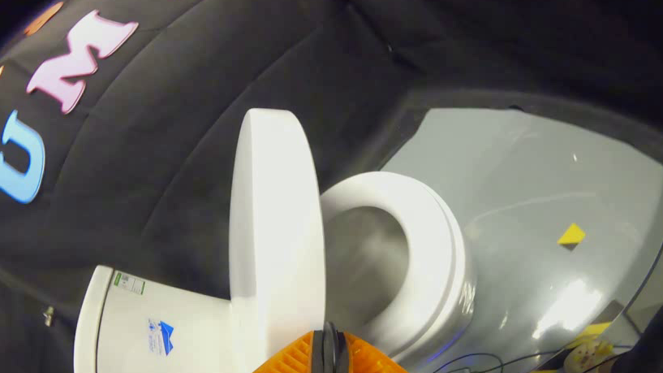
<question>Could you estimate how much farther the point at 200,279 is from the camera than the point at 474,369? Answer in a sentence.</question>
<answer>Relative to the camera, the point at 200,279 is deeper than the point at 474,369 by 532 millimeters.</answer>
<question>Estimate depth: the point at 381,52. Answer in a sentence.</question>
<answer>From the viewpoint of this photo, the point at 381,52 is 813 millimeters away.</answer>
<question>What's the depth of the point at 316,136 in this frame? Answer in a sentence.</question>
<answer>Along the camera's viewing axis, the point at 316,136 is 857 millimeters out.</answer>
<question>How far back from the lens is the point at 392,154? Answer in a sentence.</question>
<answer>The point at 392,154 appears at a camera distance of 965 millimeters.</answer>
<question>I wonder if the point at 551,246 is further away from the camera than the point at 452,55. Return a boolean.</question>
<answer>False</answer>
